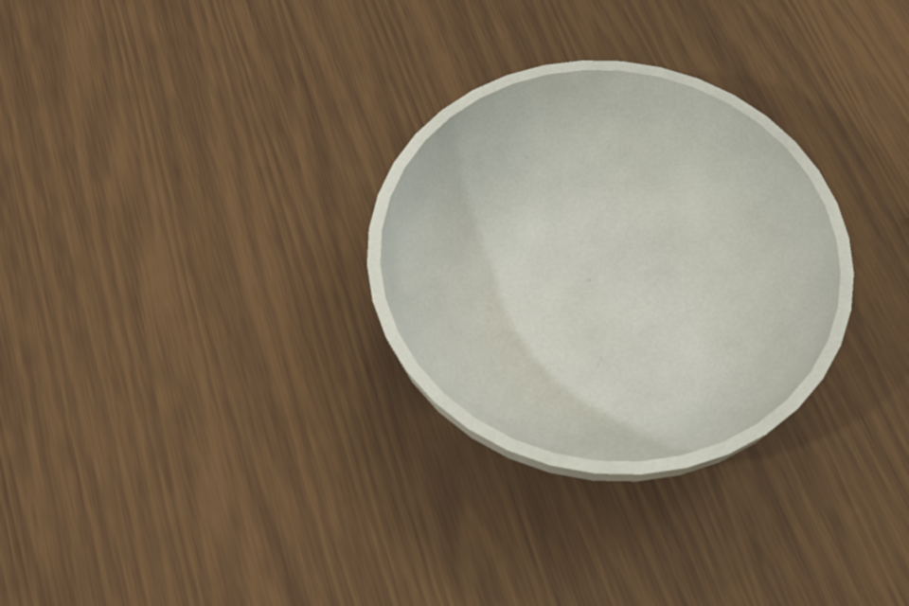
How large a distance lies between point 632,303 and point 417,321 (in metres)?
0.057

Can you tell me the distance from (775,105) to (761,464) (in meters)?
0.109

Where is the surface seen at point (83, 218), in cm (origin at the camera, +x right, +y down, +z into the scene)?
(-9.8, -2.2, 39.9)

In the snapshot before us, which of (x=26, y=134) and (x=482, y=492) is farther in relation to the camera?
(x=26, y=134)

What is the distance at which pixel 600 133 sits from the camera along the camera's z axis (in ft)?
1.288

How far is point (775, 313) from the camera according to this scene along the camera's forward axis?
14.61 inches

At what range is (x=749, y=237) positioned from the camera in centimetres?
38.3

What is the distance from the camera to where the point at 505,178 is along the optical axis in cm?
39.1

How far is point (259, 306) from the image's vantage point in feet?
1.267

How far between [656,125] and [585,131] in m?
0.018

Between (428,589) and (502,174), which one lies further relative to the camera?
(502,174)

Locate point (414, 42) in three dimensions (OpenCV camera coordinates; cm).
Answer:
(-1.1, -7.4, 43.0)

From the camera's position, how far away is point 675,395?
0.370 meters

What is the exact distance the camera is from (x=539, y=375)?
372 mm

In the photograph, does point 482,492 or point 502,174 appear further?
point 502,174

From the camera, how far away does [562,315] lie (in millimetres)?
381

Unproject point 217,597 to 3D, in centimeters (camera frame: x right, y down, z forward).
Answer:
(-5.5, 6.8, 34.8)

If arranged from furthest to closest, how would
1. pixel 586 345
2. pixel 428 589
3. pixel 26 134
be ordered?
pixel 26 134 > pixel 586 345 > pixel 428 589

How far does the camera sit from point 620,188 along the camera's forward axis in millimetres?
396

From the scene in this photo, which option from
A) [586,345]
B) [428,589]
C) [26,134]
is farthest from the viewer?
[26,134]

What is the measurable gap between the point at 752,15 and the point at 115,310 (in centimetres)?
19.9

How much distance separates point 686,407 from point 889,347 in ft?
0.189

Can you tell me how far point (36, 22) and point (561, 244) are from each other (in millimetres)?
166
